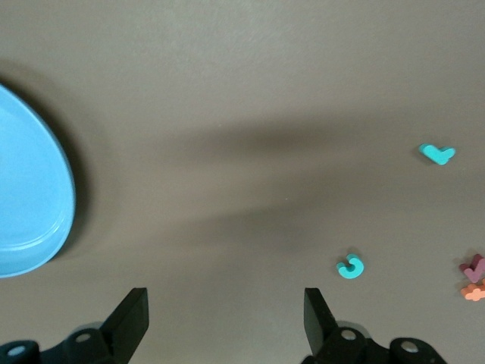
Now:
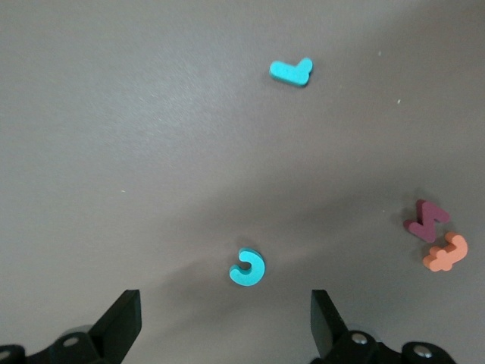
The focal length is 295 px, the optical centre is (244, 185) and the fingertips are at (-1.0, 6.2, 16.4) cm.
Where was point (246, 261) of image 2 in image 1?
[352, 263]
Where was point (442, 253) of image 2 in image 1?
[477, 290]
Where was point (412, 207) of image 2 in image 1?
[471, 257]
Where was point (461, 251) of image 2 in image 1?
out of view
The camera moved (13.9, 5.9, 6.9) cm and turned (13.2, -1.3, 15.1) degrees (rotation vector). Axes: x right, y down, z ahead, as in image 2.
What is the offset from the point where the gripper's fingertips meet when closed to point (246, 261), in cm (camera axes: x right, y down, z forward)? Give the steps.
Match in image 1: (352, 263)
Lens distortion: small
Corrected for the turn = (352, 263) rotated by (-13.2, 1.3, -15.1) degrees = (396, 306)
Parallax in x = 396 - 246 = 150 px
Pixels from centre = 396 - 244 = 152 px
Depth = (focal length × move right - pixels from centre × move ahead) / parallax = (295 × 13.9 - 152 × 6.9) / 150 = (4100.5 - 1048.8) / 150 = 3051.7 / 150 = 20.3 cm
Right of the camera = (x - centre x) × depth / focal length = (246 - 244) × 20.3 / 295 = 0.1 cm
Down from the camera = (y - centre y) × depth / focal length = (261 - 185) × 20.3 / 295 = 5.2 cm
From the fingertips = (right, down, depth) - fingertips = (0.1, 5.2, 20.3) - (-1.0, 6.2, 16.4) = (1.1, -1.0, 3.9) cm
Between the fingers? no
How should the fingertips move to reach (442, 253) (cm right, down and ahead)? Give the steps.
Match in image 1: (477, 290)
Lens distortion: small
Corrected for the turn = (477, 290) rotated by (-13.2, 1.3, -15.1) degrees = (541, 300)
Parallax in x = 541 - 442 = 99 px
Pixels from centre = 541 - 244 = 297 px
Depth = (focal length × move right - pixels from centre × move ahead) / parallax = (295 × 13.9 - 297 × 6.9) / 99 = (4100.5 - 2049.3) / 99 = 2051.2 / 99 = 20.7 cm
Right of the camera ≈ 14.0 cm
Down from the camera ≈ 4.9 cm
From the fingertips = (right, down, depth) - fingertips = (14.0, 4.9, 20.7) - (-1.0, 6.2, 16.4) = (15.0, -1.3, 4.3) cm
Between the fingers? no
